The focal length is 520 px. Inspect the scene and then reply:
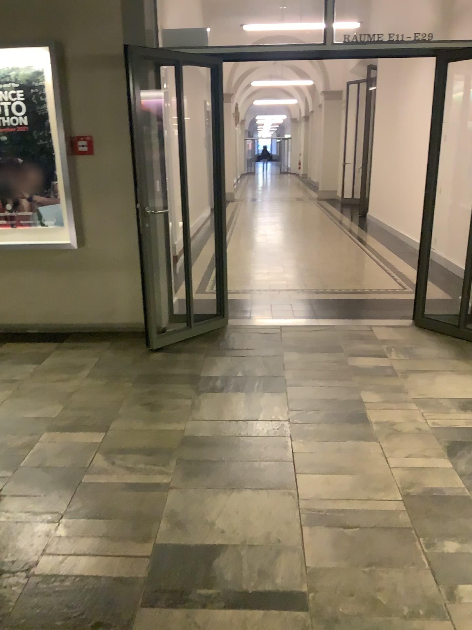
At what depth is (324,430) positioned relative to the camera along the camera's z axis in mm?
2840

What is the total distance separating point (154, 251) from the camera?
14.1ft

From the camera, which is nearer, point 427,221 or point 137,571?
point 137,571

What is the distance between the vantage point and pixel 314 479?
95.4 inches

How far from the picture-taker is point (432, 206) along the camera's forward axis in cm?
416

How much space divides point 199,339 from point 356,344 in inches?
48.5

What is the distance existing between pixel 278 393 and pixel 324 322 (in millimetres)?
1403

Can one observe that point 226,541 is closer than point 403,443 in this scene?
Yes

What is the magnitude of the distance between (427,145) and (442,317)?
4.62 ft

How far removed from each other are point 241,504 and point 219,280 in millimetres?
2432

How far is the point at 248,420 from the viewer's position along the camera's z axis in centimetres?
296

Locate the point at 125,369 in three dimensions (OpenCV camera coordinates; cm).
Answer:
(-77, 43, 368)

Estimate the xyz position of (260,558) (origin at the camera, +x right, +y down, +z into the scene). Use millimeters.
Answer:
(96, 939, 1963)

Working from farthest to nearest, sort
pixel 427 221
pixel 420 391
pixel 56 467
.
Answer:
1. pixel 427 221
2. pixel 420 391
3. pixel 56 467

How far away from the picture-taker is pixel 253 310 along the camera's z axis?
4812mm

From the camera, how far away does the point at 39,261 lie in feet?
14.2

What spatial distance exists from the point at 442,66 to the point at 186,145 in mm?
2066

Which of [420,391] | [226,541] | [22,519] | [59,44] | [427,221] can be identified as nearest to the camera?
[226,541]

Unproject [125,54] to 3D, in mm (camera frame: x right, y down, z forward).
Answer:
(-807, -1867, 3852)

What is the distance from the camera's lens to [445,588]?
6.00 feet

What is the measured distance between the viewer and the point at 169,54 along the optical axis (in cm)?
399

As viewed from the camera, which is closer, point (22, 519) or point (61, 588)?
point (61, 588)

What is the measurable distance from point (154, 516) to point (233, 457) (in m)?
0.54
